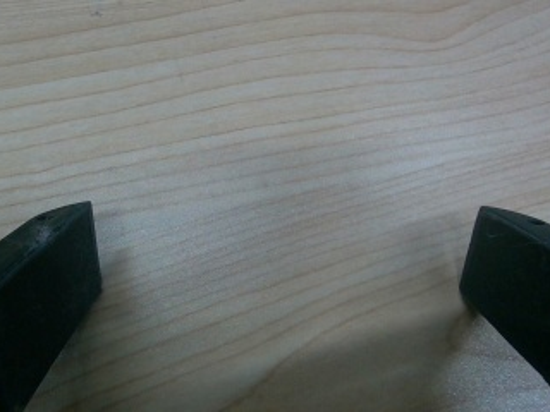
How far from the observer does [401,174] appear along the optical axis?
121 mm

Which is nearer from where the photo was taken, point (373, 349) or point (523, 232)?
point (523, 232)

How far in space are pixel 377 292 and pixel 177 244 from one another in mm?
58

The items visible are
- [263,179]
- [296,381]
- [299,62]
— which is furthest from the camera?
[299,62]

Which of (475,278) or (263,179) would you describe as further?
(263,179)

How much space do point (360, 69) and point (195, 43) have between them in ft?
0.201

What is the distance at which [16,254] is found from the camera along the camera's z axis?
0.062 meters

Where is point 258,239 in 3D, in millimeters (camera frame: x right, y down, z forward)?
(-5, 10, 108)

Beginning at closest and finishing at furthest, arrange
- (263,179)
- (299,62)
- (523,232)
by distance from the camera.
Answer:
(523,232)
(263,179)
(299,62)

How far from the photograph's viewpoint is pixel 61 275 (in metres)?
0.071

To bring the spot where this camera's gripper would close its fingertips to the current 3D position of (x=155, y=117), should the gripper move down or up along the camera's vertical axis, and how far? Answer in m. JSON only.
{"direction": "up", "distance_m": 0.037}

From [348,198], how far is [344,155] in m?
0.015

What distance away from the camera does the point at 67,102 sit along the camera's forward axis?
0.401 feet

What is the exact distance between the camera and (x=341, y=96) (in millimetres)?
131

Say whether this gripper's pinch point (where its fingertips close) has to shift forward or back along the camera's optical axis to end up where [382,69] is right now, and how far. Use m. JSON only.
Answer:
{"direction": "forward", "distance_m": 0.024}

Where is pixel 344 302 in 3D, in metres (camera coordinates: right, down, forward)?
(0.019, 0.026, 0.103)

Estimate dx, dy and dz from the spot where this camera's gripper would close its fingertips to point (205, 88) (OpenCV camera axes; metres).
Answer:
(-0.025, -0.049, 0.015)

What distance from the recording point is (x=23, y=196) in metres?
0.108

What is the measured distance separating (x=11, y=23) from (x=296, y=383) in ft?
0.526

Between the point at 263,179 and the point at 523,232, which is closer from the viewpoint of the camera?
the point at 523,232

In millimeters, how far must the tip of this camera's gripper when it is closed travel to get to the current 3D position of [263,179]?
17

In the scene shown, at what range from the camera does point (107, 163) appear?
0.114 m

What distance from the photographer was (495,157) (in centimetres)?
12.6

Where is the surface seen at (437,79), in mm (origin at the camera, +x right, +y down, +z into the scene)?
(58, -45, 137)

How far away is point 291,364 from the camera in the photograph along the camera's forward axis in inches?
3.77

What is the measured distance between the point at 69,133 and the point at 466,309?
131 mm

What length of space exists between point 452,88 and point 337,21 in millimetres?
50
